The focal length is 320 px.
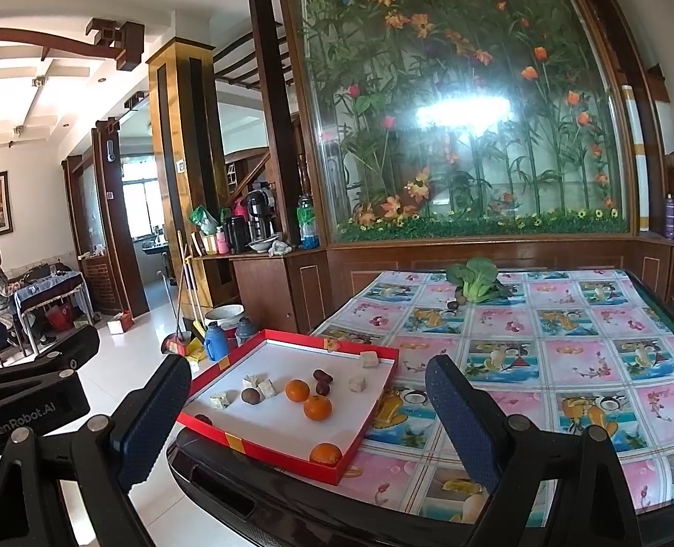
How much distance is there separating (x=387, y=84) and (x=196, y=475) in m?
1.783

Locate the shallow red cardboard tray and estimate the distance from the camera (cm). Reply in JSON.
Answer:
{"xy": [260, 452], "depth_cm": 29.6}

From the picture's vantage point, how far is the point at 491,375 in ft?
1.366

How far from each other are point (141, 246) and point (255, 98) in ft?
10.133

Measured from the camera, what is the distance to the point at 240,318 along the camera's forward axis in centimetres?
187.2

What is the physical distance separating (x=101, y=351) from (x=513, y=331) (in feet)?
10.484

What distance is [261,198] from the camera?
2058 millimetres

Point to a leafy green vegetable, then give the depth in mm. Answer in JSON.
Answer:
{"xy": [471, 281], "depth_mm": 679}

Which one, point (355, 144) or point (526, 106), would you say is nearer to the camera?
point (526, 106)

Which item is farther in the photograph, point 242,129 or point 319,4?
point 242,129

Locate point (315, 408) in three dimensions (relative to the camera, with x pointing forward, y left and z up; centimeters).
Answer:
(36.1, 2.3, -16.6)

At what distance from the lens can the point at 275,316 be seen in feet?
6.276

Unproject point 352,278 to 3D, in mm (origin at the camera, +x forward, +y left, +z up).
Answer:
(1793, -86, -28)

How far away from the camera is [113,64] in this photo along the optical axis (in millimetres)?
2050

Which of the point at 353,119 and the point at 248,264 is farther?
the point at 248,264

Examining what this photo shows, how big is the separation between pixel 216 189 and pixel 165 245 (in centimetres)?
280.0

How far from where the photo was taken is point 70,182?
3395 millimetres

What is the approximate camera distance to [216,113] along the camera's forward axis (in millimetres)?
2218

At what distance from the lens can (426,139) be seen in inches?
58.60
